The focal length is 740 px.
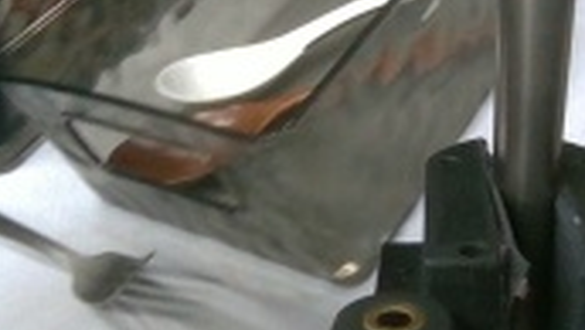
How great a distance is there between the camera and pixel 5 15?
1.235 ft

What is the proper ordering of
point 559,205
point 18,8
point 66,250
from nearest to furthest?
point 559,205 < point 66,250 < point 18,8

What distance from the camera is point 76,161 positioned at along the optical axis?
12.78 inches

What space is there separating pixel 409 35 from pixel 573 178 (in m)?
0.175

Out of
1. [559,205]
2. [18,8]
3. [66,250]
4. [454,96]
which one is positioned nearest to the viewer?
[559,205]

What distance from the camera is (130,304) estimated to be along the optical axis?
29.6 centimetres

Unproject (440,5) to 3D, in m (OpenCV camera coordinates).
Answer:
(0.052, -0.056, 0.255)

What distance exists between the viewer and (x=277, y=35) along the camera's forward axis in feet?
1.290

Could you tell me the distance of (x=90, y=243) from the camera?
33.2cm

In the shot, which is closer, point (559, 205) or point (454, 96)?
point (559, 205)

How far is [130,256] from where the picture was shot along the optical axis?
312mm

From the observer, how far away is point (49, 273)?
32.9cm

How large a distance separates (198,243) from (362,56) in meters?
0.115

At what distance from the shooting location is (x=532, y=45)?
69 millimetres

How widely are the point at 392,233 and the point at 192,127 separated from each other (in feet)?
0.267

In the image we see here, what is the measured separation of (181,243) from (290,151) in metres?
0.107

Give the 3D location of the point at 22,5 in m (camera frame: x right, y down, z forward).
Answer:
(-0.125, -0.076, 0.383)

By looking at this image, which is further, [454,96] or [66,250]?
[66,250]

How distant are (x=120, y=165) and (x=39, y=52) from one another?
57mm

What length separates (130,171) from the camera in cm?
30.3

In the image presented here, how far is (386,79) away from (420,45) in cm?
2.1

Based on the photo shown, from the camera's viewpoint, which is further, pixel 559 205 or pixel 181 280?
pixel 181 280

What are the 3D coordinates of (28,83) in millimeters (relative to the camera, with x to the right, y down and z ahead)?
(-90, -29, 283)
